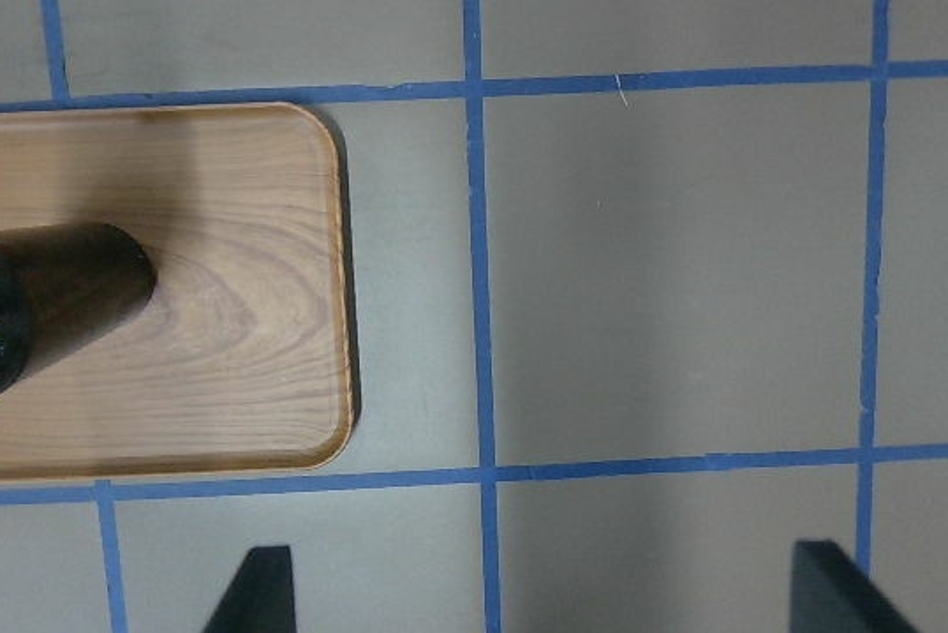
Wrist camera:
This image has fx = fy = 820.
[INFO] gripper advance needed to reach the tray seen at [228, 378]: 342 mm.
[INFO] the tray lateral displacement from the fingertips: Left 167 mm.
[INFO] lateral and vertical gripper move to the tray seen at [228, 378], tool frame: Left 167 mm / down 48 mm.
